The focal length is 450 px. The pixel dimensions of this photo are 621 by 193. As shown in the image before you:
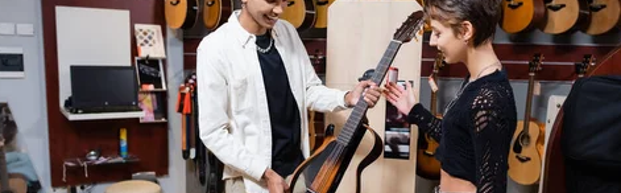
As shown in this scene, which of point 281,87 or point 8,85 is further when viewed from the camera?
point 8,85

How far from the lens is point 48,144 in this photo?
319 cm

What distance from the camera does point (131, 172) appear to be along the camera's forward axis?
3510 mm

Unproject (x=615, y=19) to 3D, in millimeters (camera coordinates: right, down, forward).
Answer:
(1629, -413, 2336)

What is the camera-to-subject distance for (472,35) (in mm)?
1060

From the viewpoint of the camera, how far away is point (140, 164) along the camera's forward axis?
11.6 ft

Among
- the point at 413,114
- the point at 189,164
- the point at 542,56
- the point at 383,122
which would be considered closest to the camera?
the point at 413,114

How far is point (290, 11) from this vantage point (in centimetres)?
294

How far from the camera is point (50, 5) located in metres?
3.03

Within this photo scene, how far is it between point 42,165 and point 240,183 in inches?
90.8

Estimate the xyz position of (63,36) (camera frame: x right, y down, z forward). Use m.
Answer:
(-1.64, -0.40, 3.06)

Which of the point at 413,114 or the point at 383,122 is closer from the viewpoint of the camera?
the point at 413,114

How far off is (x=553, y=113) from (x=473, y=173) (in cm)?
131

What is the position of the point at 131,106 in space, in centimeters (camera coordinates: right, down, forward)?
(-122, 7, 311)

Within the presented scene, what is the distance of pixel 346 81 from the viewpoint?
6.81 ft

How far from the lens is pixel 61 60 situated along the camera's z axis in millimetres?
3080

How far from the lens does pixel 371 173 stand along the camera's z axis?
2.10 metres

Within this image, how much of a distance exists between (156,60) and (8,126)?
1.01 m

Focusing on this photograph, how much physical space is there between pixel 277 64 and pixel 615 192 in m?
1.09

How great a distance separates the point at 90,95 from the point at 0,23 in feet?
2.30

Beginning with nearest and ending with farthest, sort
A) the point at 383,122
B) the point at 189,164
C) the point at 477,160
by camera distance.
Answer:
the point at 477,160 → the point at 383,122 → the point at 189,164

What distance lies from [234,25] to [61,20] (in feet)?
6.75

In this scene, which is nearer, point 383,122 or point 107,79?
point 383,122
